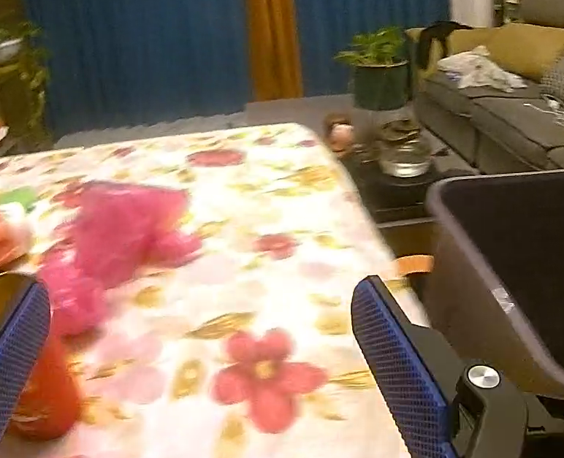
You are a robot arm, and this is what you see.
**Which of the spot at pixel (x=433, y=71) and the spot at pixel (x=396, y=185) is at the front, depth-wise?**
spot at pixel (x=396, y=185)

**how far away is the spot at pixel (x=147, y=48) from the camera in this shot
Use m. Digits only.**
3.00

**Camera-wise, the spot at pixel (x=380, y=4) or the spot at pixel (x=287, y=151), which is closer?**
spot at pixel (x=287, y=151)

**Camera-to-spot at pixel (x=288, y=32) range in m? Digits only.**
3.08

